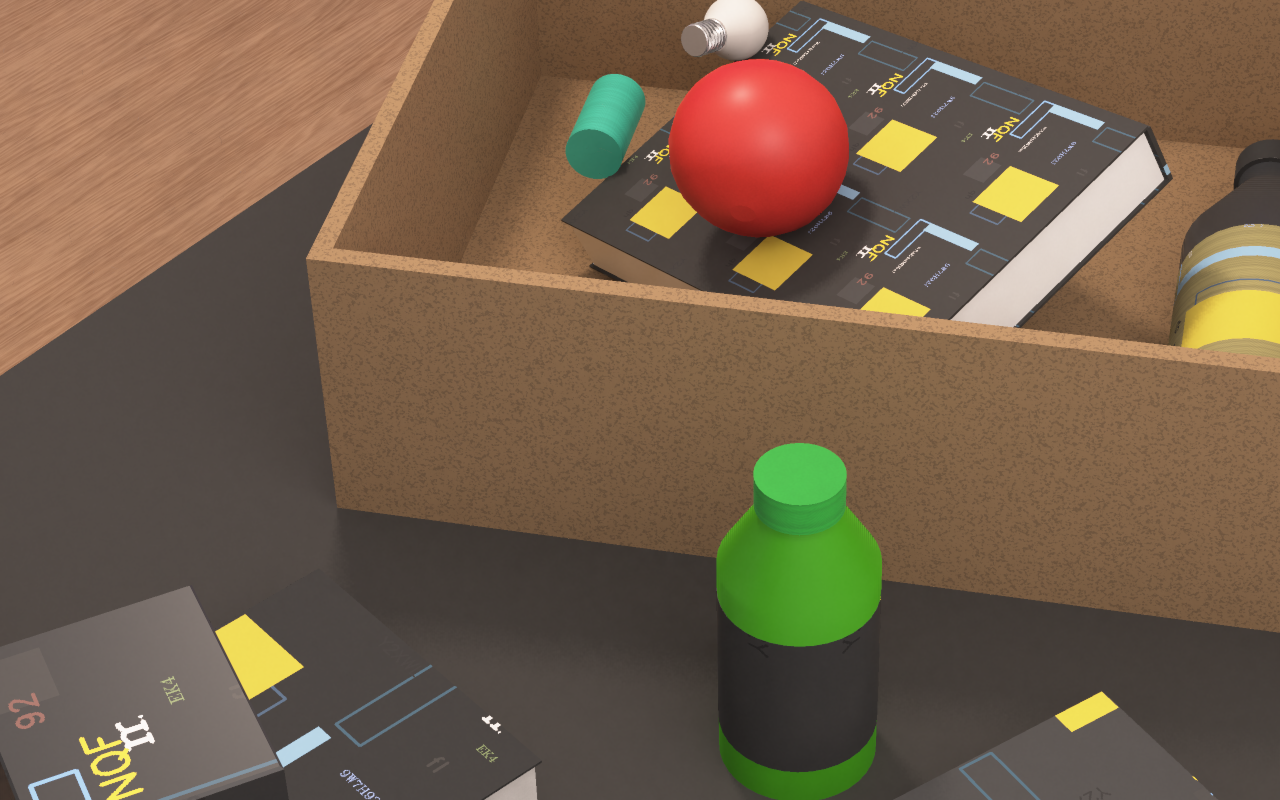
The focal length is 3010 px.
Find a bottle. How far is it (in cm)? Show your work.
Position in the image: (798, 632)
Endpoints: (717, 621), (879, 621)
Size in pixels = 879 − 717 = 162 px
Actual size ≈ 5.3 cm
Distance = focal length × actual size ÷ size in pixels = 3010 × 5.3 ÷ 162 = 98.5 cm
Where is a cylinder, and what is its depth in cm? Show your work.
Position in the image: (605, 126)
Endpoints: (579, 115), (631, 137)
Size in pixels = √((631 − 579)² + (137 − 115)²) = 56 px
Actual size ≈ 2.3 cm
Distance = focal length × actual size ÷ size in pixels = 3010 × 2.3 ÷ 56 = 123.6 cm
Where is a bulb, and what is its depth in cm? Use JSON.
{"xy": [728, 30], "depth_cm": 123.6}
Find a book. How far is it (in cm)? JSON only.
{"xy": [915, 193], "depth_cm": 114.5}
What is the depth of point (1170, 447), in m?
1.039
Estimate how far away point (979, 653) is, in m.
1.079
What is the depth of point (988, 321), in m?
1.100
